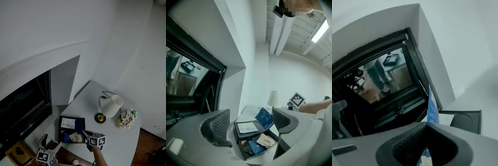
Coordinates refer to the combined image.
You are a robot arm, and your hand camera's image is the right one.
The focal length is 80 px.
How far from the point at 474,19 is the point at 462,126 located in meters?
0.752

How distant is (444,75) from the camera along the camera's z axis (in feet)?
1.509

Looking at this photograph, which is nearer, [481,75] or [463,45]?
[463,45]

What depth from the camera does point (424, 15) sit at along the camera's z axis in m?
0.348

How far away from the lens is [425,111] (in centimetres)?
34.8

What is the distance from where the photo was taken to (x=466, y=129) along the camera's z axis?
0.584 ft

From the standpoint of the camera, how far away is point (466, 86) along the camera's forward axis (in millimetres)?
461

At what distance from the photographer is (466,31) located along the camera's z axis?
1.350 feet

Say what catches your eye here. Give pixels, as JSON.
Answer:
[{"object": "small flat blue packet", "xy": [432, 108]}]

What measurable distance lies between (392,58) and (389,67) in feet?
0.600

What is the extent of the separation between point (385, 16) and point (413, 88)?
105.0 centimetres

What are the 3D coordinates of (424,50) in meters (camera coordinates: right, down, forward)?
(0.068, -0.238, 0.553)

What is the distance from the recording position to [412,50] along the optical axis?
24.90 inches

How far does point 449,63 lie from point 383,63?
1.272 m

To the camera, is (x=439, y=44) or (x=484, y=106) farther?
(x=439, y=44)

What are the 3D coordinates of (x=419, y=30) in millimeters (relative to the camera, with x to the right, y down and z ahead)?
(22, -354, 479)

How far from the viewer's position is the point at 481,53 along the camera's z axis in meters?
0.465

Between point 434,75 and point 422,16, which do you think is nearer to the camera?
point 422,16
